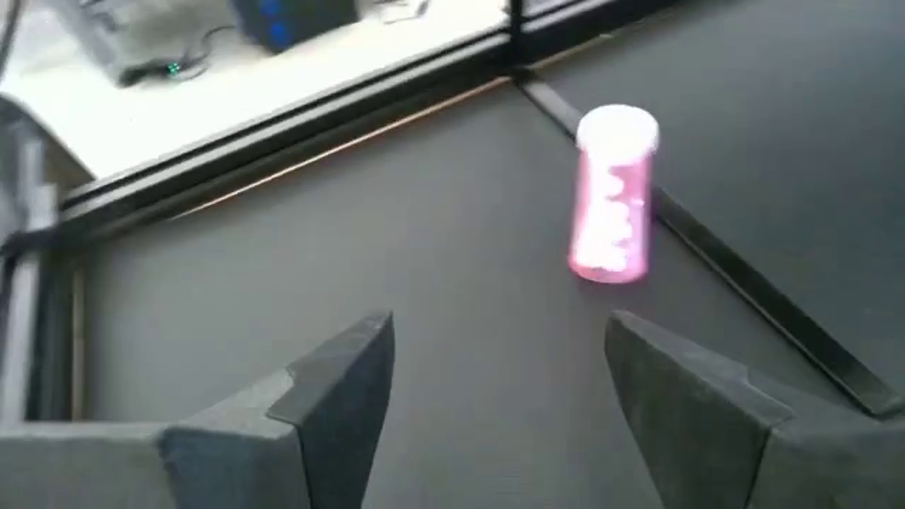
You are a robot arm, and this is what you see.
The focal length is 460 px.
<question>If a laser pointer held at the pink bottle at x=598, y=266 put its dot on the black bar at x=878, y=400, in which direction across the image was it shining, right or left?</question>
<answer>right</answer>
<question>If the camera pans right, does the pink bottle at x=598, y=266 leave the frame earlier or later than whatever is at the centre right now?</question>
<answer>later</answer>
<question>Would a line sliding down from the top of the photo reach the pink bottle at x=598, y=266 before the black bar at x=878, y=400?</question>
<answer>yes</answer>
